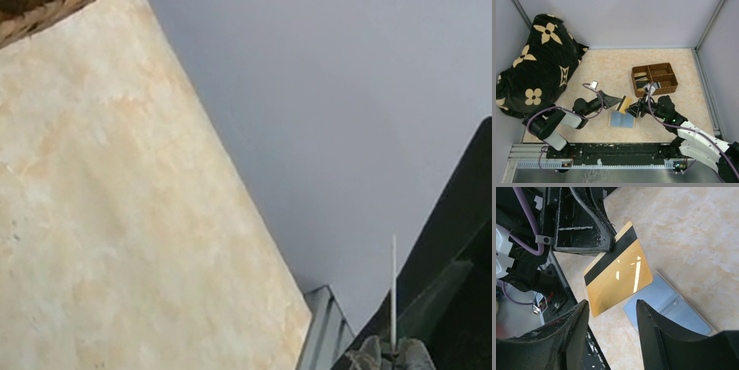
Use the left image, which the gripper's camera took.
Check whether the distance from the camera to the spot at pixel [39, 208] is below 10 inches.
No.

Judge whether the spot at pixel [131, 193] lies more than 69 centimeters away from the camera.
No.

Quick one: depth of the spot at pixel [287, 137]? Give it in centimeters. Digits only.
75.6

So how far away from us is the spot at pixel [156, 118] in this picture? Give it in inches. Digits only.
22.8

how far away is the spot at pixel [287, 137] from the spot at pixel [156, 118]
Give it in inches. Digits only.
8.2

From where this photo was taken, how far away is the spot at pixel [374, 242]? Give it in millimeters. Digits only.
777

